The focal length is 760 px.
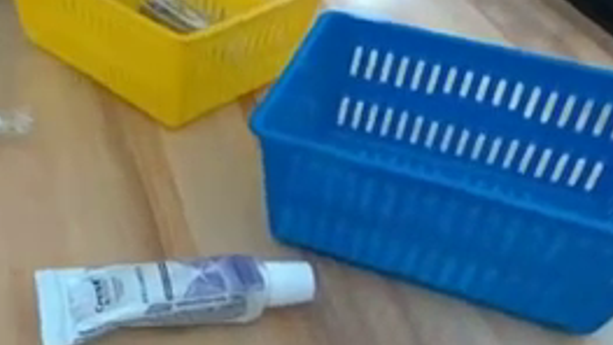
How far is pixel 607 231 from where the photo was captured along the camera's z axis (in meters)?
0.265

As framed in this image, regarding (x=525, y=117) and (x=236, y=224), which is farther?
(x=525, y=117)

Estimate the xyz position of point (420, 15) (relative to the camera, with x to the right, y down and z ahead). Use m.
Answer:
(0.066, -0.095, 0.511)

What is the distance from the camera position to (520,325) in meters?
0.303

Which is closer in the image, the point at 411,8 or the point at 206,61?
the point at 206,61

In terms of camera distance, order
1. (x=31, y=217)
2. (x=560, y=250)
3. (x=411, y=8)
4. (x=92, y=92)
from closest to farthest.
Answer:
(x=560, y=250), (x=31, y=217), (x=92, y=92), (x=411, y=8)

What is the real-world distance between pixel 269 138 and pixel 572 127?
150 mm

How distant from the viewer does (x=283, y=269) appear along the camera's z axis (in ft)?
0.912

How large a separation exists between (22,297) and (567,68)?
24.3 centimetres

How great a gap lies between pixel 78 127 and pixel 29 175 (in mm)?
44

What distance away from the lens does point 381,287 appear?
30.6 cm

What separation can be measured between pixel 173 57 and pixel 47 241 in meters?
0.100

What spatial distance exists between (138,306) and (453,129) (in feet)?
0.596

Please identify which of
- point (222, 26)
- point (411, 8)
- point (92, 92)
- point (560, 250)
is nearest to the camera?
point (560, 250)

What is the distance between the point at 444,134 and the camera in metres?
0.376

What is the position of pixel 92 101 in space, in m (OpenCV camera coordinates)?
(-0.108, -0.037, 0.378)

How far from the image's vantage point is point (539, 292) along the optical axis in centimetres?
29.3

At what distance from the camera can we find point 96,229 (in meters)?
0.303

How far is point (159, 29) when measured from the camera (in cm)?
33.4

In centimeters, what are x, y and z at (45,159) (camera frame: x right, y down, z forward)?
(-11.9, -0.7, 33.5)

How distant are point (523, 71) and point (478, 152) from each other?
40mm

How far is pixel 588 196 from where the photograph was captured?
0.368 m

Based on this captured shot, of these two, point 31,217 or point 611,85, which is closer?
point 31,217
